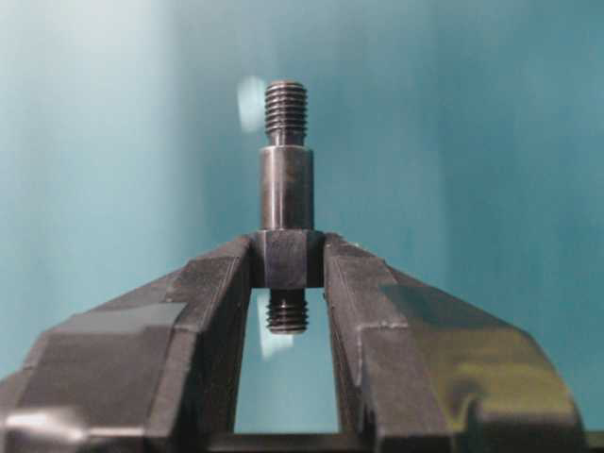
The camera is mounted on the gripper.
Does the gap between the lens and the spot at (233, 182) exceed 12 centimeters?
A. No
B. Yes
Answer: B
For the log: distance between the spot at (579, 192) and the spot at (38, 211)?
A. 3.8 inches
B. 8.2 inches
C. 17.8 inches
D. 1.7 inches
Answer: B
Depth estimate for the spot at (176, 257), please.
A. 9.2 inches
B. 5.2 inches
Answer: A
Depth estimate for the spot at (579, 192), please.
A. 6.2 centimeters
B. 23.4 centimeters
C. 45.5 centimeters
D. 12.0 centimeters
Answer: B
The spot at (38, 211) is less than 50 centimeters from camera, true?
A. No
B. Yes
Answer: B
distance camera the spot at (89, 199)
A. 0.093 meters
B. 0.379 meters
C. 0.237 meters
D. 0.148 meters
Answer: C
